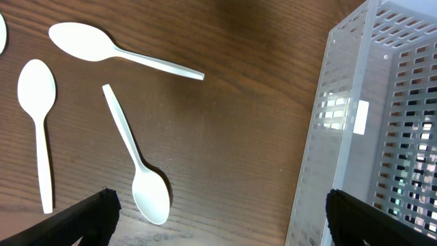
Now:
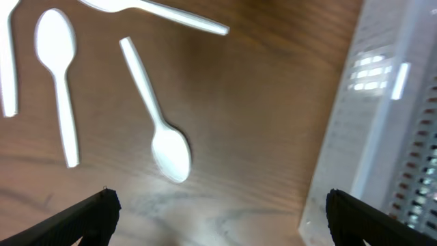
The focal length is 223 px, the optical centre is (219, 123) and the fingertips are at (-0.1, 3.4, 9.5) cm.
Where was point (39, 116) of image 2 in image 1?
[16, 161]
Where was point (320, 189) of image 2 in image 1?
[299, 222]
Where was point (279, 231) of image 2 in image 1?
out of view
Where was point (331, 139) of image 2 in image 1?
[305, 174]
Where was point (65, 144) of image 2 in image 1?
[41, 189]
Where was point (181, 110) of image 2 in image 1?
[159, 152]
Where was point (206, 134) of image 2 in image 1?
[185, 174]
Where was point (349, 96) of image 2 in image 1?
[318, 133]
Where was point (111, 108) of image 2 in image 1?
[90, 152]
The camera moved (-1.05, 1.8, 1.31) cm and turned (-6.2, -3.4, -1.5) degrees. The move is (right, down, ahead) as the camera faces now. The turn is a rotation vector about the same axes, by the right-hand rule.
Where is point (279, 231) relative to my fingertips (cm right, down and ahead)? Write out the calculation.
In image 1: out of view, so can't triangulate
Depth by eye ≈ 28.2 cm
Right of the camera = (x - centre x) * depth / focal length = (279 - 219) * 28.2 / 223 = 7.6 cm
Down from the camera = (y - centre y) * depth / focal length = (231 - 123) * 28.2 / 223 = 13.7 cm
From the fingertips = (right, down, depth) - fingertips = (7.6, 13.7, 28.2) - (-0.1, 3.4, 9.5) = (7.7, 10.3, 18.7) cm
If I closed now, would that point be between the fingertips? no
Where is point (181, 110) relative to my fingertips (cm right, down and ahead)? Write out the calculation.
In image 1: (159, 152)
Lens distortion: small
With the camera's turn undone = (159, 152) rotated by (6.2, 3.4, 1.5) degrees = (173, 126)
Shift in y = 126 - 110 = 16 px
Pixels from centre = 126 - 123 = 3 px
Depth = (focal length * move down - pixels from centre * move ahead) / shift = (223 * 1.8 - 3 * 1.31) / 16 = (401.4 - 3.93) / 16 = 397.47 / 16 = 24.8 cm
Right of the camera = (x - centre x) * depth / focal length = (181 - 219) * 24.8 / 223 = -4.2 cm
Down from the camera = (y - centre y) * depth / focal length = (110 - 123) * 24.8 / 223 = -1.4 cm
From the fingertips = (right, down, depth) - fingertips = (-4.2, -1.4, 24.8) - (-0.1, 3.4, 9.5) = (-4.1, -4.8, 15.3) cm
If I closed now, would that point be between the fingertips? no
